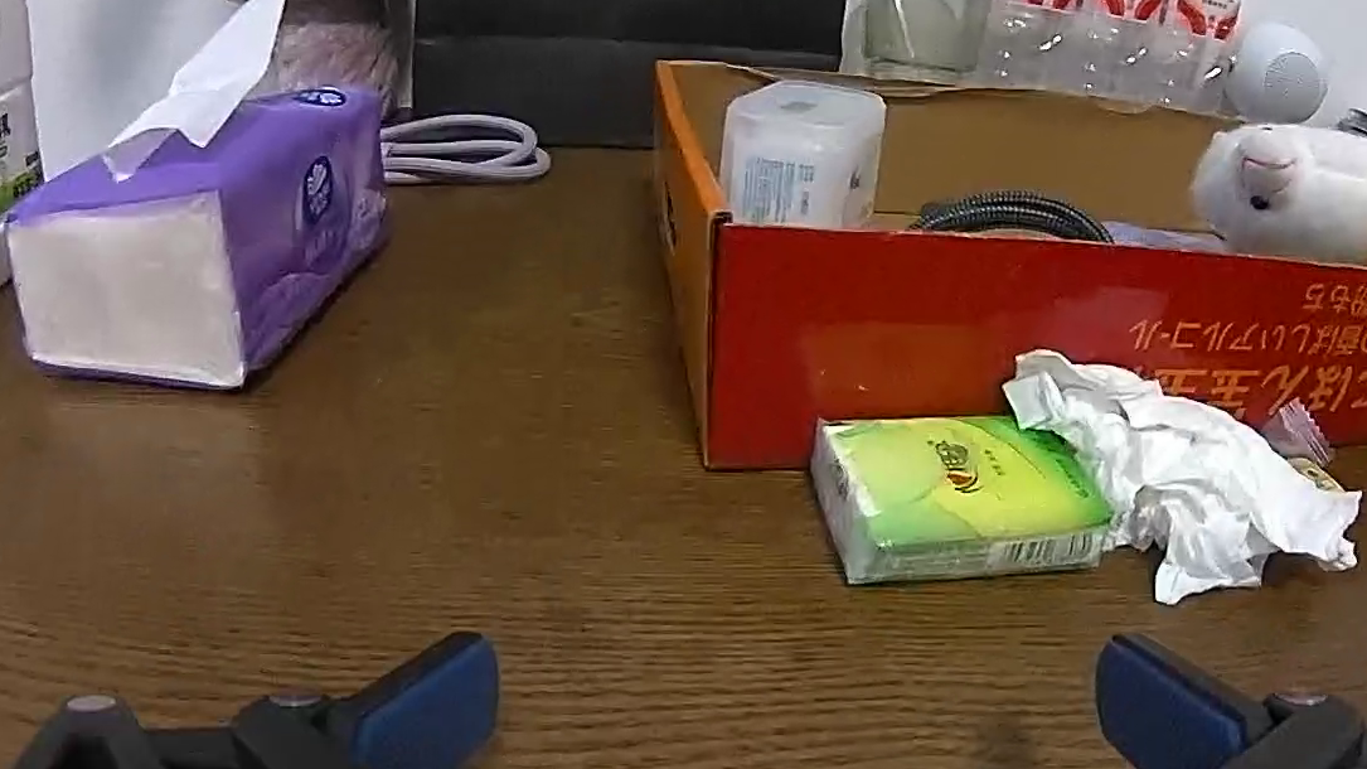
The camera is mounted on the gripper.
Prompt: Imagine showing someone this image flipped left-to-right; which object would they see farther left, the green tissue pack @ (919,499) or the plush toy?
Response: the plush toy

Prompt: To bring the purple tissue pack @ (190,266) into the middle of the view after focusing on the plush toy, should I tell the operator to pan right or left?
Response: left

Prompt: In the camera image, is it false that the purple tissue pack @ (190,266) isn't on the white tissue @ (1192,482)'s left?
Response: yes

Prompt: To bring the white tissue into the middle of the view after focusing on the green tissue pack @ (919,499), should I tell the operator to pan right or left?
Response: right

